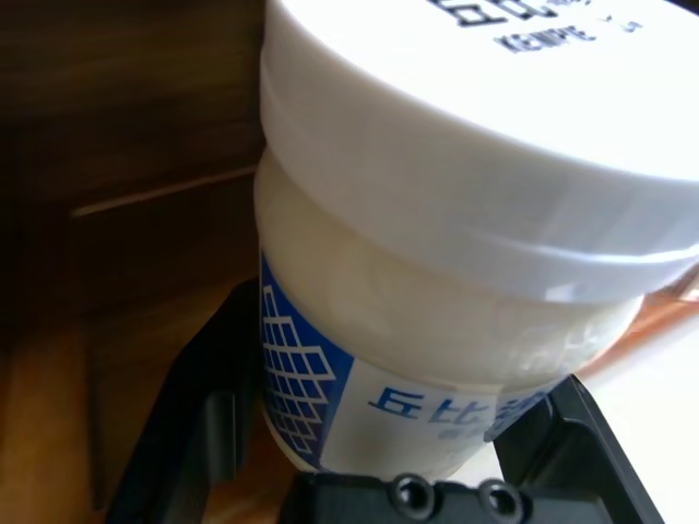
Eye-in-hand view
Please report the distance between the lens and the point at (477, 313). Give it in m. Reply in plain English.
From where the picture was taken, the point at (477, 313) is about 0.053 metres away.
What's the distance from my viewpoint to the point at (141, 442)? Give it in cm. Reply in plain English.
Relative to the camera, the point at (141, 442) sits at a depth of 6.1 centimetres.
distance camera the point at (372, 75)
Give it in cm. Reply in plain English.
The point at (372, 75) lies at roughly 4.3 centimetres from the camera.
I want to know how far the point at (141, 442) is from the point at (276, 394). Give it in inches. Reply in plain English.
The estimated distance from the point at (276, 394) to the point at (141, 442) is 0.9 inches.
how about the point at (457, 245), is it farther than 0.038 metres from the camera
Yes.
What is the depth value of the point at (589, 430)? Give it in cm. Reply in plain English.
From the lens, the point at (589, 430) is about 6.6 centimetres away.
